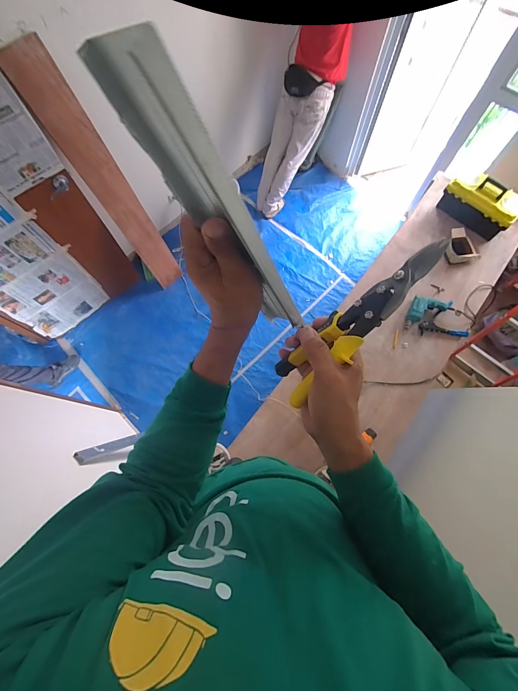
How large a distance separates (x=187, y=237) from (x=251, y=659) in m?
0.319

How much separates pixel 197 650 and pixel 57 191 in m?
1.868

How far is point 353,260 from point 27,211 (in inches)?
86.04

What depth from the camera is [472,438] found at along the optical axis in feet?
4.830

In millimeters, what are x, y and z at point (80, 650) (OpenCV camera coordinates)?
(-103, 175, 172)

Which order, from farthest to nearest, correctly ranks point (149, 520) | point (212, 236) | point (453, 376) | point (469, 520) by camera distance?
point (453, 376), point (469, 520), point (149, 520), point (212, 236)

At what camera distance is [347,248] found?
2506 mm

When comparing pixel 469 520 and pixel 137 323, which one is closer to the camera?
pixel 469 520

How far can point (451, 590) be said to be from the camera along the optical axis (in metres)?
0.299

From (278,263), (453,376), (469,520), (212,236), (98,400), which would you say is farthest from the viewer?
(278,263)

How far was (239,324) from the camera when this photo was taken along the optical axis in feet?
1.116

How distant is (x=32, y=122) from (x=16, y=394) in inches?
43.14

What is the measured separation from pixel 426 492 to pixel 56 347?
266.1 centimetres

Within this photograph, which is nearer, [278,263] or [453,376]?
[453,376]

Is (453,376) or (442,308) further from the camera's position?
(453,376)

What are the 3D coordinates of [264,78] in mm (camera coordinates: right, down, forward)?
(35, -1832, 2049)

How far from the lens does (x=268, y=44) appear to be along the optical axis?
1.889 metres

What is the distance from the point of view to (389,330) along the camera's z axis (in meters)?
1.600

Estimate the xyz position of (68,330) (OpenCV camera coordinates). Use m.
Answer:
(-1.437, -0.113, 2.256)

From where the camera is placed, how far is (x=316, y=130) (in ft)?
6.889

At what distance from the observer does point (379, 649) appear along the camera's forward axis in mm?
216

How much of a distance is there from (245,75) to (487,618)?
2.738 m

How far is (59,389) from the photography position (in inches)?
83.79
